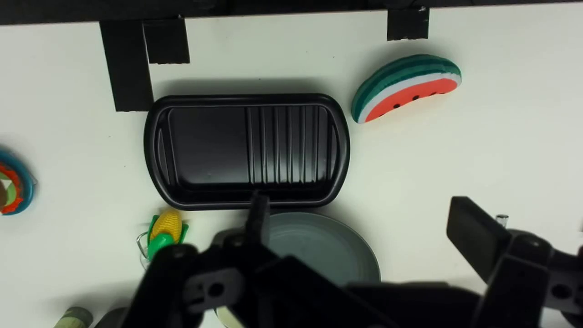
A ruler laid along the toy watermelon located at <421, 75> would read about 12.2 cm.
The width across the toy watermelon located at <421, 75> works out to 5.1 cm.
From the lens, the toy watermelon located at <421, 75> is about 37.8 cm away.
